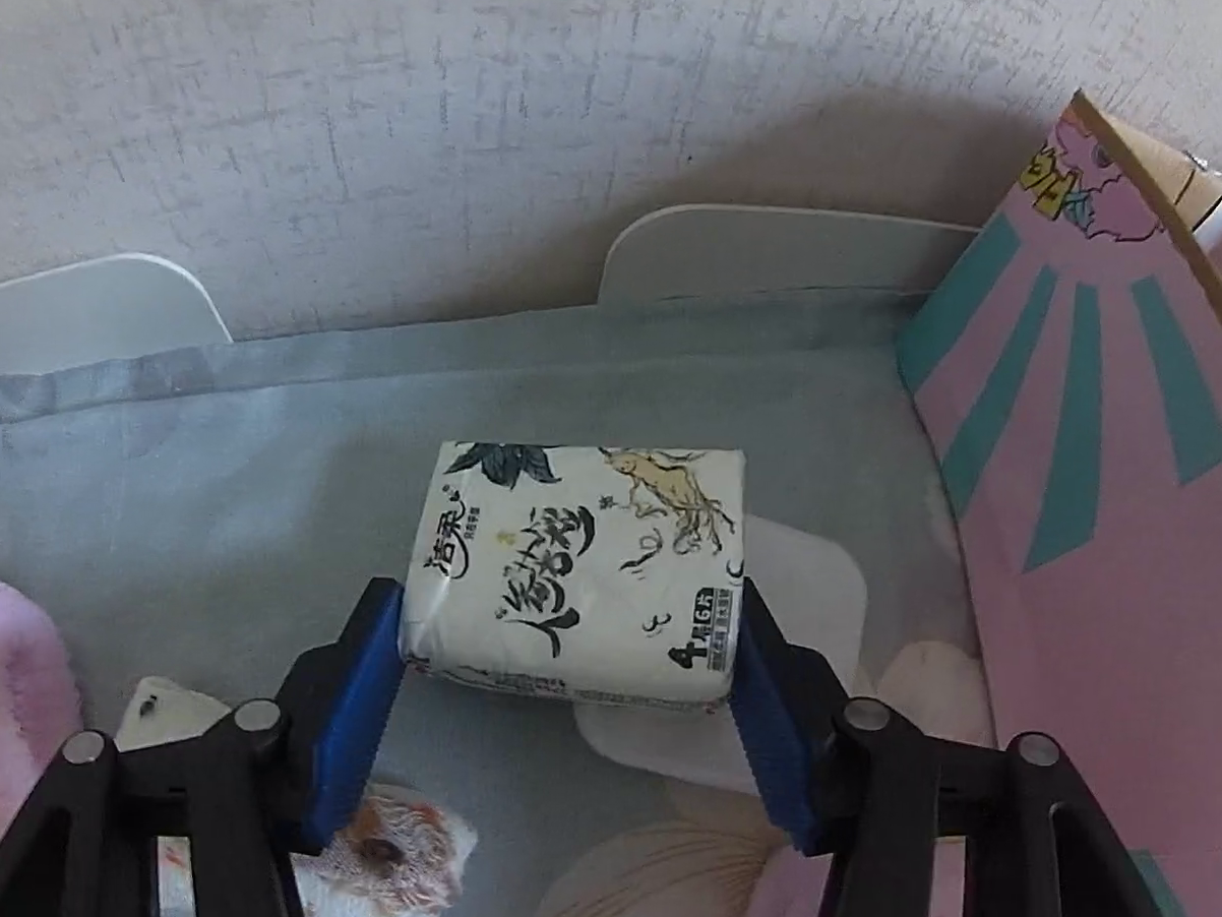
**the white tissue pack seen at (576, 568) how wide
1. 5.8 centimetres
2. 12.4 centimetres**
1.

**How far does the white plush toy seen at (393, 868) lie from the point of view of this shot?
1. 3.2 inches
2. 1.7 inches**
1.

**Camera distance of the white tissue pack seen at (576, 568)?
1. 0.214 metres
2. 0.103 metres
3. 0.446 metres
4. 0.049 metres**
2.

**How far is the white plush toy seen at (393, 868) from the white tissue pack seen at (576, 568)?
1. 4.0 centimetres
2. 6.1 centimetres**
2.

